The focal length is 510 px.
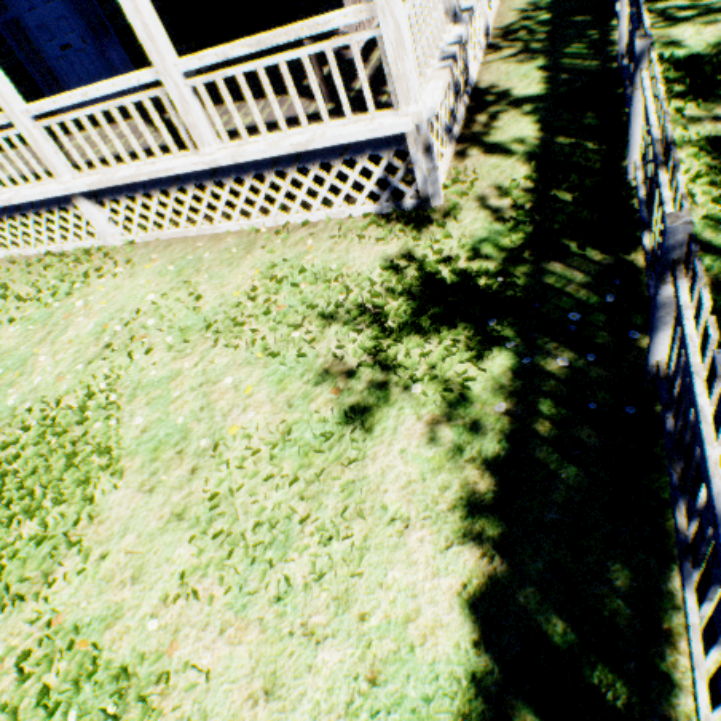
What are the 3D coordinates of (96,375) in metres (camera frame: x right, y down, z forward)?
(-2.92, 0.16, 5.58)

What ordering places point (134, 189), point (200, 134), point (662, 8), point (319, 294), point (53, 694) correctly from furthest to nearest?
1. point (662, 8)
2. point (134, 189)
3. point (200, 134)
4. point (319, 294)
5. point (53, 694)

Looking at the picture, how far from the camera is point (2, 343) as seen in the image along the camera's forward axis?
6737mm

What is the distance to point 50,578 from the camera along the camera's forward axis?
12.9 ft

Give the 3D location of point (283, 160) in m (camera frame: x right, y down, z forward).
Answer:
(-0.91, -2.34, 5.90)

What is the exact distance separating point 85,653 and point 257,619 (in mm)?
1241

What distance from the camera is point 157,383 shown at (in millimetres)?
5159

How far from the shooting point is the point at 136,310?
20.6ft

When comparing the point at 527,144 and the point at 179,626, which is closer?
the point at 179,626

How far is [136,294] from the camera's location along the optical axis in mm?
6542

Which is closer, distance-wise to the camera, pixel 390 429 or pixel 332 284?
pixel 390 429

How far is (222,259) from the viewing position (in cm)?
648

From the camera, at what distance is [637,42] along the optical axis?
13.6ft

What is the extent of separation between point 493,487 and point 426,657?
3.58 ft

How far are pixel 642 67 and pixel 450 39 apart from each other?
2749 mm

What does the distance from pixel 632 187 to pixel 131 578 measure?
5.47m

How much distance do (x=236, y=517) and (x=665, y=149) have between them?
12.5 ft

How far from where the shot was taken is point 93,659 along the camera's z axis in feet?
10.9

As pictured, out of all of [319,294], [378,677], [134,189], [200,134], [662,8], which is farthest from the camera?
[662,8]

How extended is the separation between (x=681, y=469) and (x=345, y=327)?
9.45ft

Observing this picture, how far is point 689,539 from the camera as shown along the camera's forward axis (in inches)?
105

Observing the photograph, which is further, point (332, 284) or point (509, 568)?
point (332, 284)

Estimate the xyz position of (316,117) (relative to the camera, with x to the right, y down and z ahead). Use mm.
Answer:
(-531, -2902, 6026)
